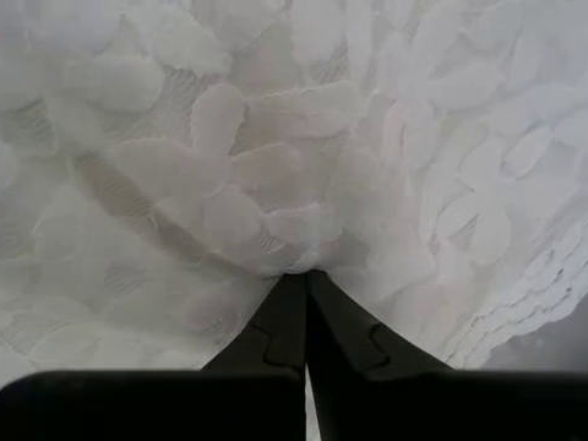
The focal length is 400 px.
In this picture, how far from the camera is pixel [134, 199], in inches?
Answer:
3.1 in from the camera.
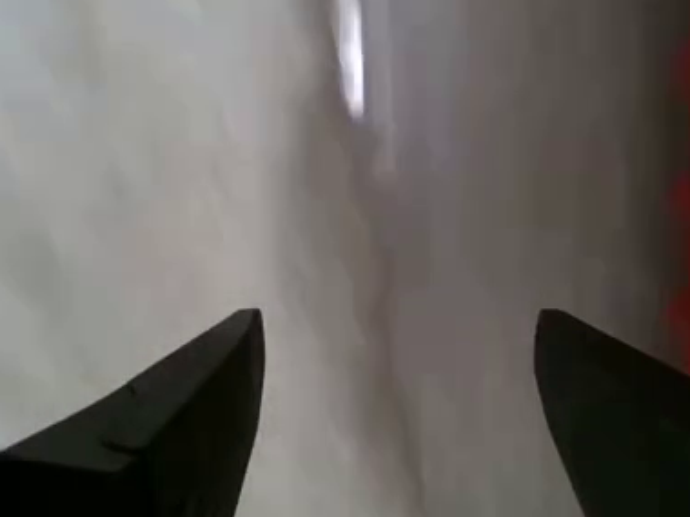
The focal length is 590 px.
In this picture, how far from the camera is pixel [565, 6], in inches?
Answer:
6.5 in from the camera.
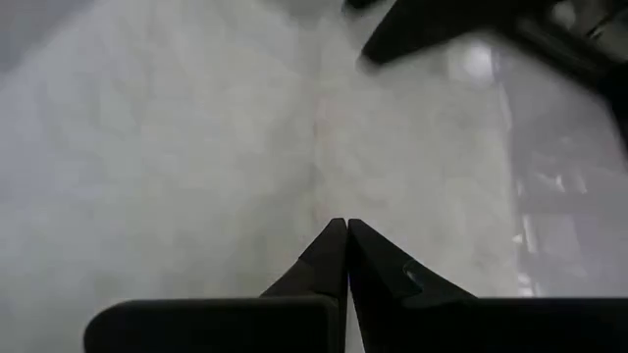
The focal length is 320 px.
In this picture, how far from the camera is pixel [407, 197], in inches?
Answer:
7.1 in from the camera.
